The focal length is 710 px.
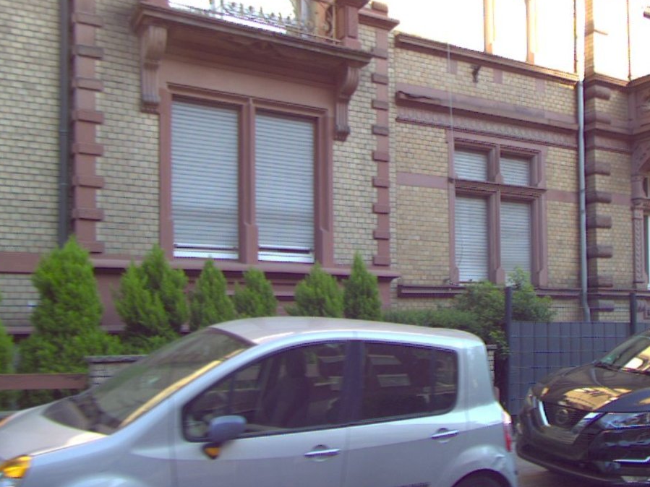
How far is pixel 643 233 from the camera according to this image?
560 inches

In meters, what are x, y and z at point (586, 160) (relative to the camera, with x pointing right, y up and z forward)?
(4.88, 1.49, 13.27)

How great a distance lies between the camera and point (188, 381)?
4.06 metres

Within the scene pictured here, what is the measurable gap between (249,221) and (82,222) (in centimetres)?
217

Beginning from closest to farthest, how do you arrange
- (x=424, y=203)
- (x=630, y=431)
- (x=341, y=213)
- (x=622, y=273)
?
(x=630, y=431) → (x=341, y=213) → (x=424, y=203) → (x=622, y=273)

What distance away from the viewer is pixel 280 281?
10.1m

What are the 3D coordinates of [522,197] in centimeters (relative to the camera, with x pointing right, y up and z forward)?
(360, 80, 1295)

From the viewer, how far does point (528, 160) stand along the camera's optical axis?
42.7ft

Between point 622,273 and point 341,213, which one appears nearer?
point 341,213

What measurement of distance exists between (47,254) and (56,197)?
1.19 m

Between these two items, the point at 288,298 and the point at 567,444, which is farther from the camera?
the point at 288,298

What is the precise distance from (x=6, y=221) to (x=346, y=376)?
5.88 metres

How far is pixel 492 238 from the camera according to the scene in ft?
40.7

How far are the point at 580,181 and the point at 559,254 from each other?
1473 millimetres

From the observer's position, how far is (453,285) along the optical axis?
11.6m

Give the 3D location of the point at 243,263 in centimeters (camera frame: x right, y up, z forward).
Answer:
(-110, -26, 967)

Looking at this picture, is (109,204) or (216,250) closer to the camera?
(109,204)

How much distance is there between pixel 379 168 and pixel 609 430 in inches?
237

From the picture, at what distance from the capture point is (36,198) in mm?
8906

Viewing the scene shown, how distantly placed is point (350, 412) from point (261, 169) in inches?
248

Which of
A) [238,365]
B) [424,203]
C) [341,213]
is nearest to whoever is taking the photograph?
[238,365]

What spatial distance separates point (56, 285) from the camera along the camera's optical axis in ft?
25.2

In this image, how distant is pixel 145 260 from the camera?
8308 mm
